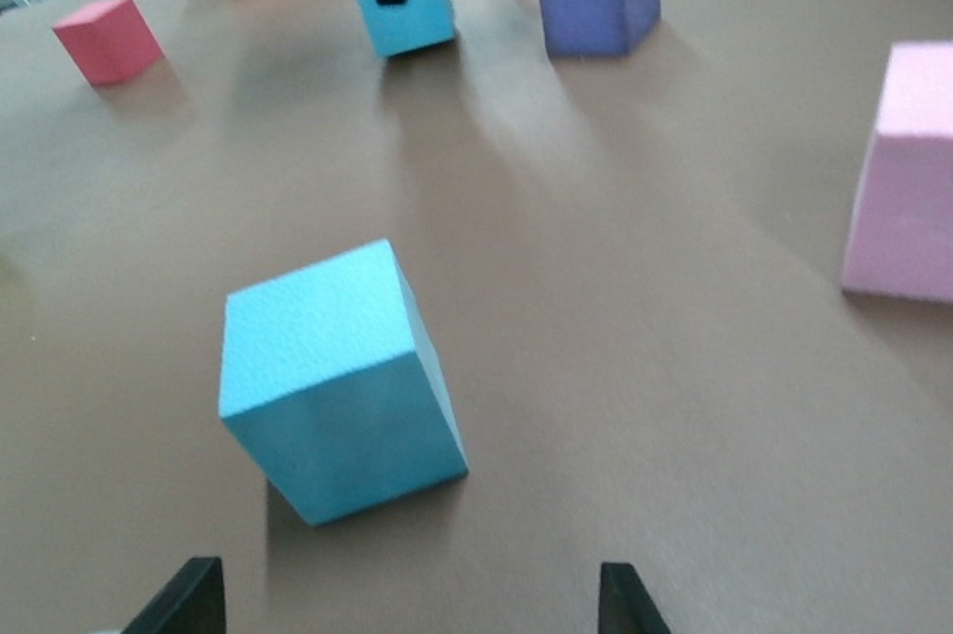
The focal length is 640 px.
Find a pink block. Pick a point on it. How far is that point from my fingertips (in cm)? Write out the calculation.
Where the fingertips would meet: at (417, 575), depth ≈ 16.4 cm
Pink block: at (109, 42), depth ≈ 63.2 cm
Ahead = object depth - fingertip depth = 63.2 - 16.4 = 46.8 cm
Right of the fingertips ≈ -33.9 cm
Down from the fingertips ≈ -36.0 cm
Total distance = √(ahead² + right² + down²) = √(46.8² + (-33.9)² + (-36.0)²) = 68.1 cm
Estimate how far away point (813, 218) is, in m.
0.269
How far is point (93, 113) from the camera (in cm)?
60.0
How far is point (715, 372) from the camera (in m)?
0.228
